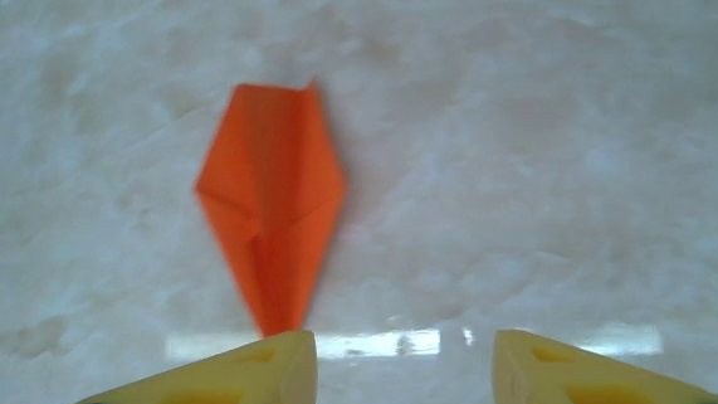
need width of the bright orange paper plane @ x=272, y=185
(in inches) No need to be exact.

My estimate is 4 inches.

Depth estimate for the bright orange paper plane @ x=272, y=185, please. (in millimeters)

Around 345 millimeters.

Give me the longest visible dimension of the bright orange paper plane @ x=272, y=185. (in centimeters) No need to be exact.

Looks like 17 centimeters.

